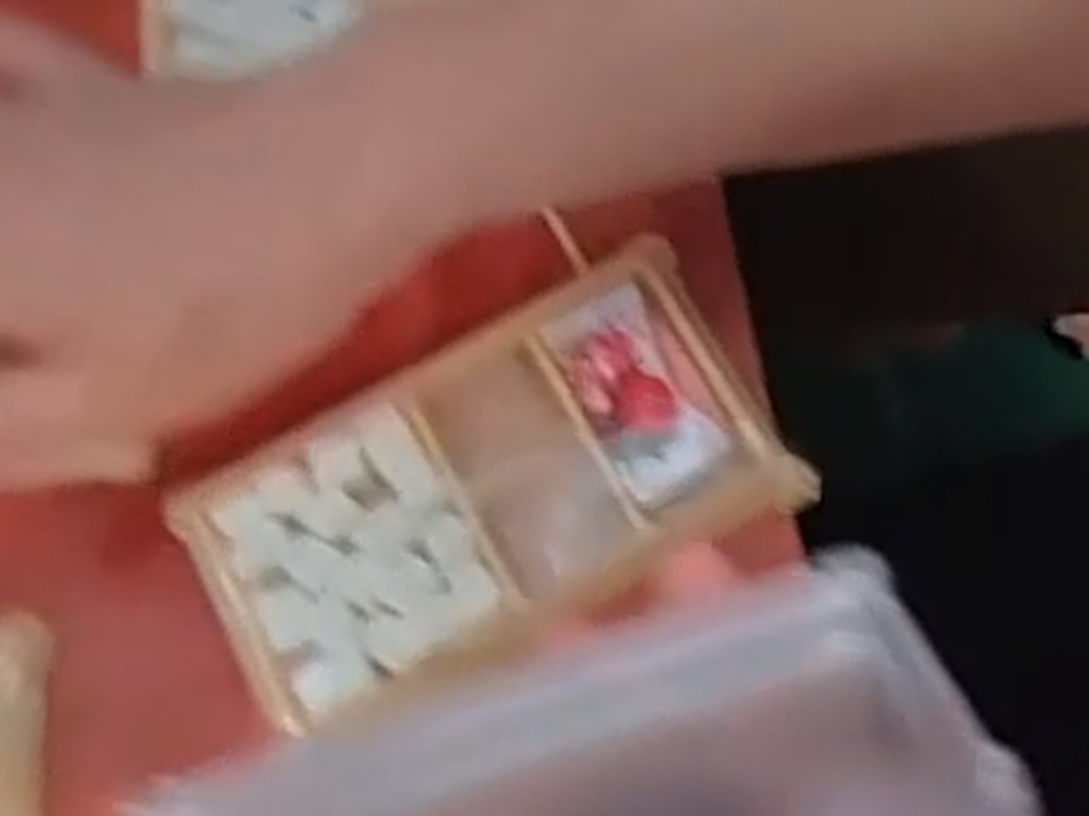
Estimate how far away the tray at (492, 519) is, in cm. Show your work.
Edge pixels: (221, 626), (734, 372)
True span ≈ 13.9 cm
Span in the image = √((734 - 221)² + (626 - 372)²) = 572 px
Focal length ≈ 1590 px
Distance = focal length × true span / span in the image = 1590 × 13.9 / 572 = 38.6 cm
